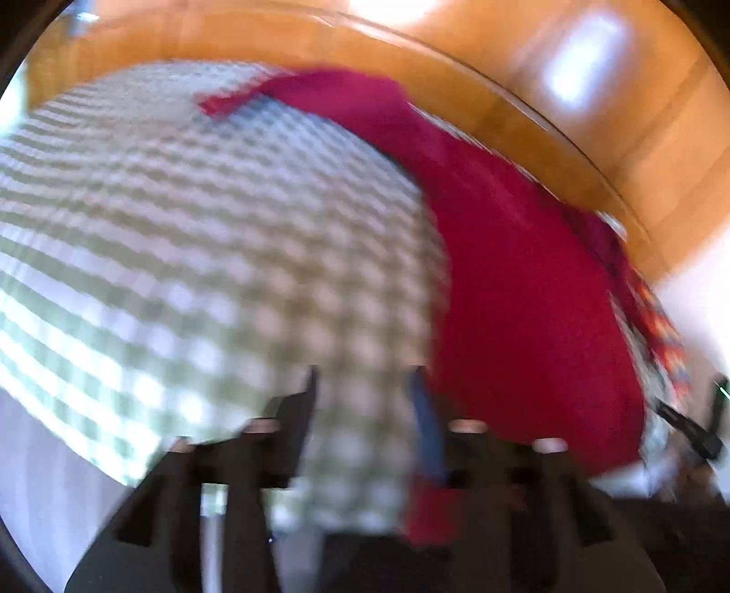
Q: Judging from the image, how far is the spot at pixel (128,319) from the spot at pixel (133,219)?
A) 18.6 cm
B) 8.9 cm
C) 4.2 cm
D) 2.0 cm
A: B) 8.9 cm
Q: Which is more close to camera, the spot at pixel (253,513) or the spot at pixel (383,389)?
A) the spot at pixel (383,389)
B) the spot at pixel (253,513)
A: B) the spot at pixel (253,513)
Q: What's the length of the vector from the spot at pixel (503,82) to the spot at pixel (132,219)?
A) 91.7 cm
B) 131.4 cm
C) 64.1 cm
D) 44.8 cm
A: C) 64.1 cm
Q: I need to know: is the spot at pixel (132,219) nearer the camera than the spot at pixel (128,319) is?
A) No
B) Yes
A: A) No
